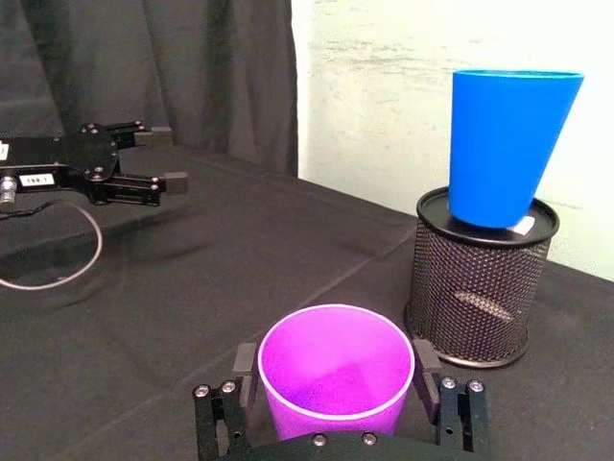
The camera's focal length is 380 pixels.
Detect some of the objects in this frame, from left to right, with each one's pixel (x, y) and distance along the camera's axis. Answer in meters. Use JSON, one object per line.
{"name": "black mesh container", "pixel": [473, 288], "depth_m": 0.225}
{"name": "blue cup", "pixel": [507, 125], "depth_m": 0.186}

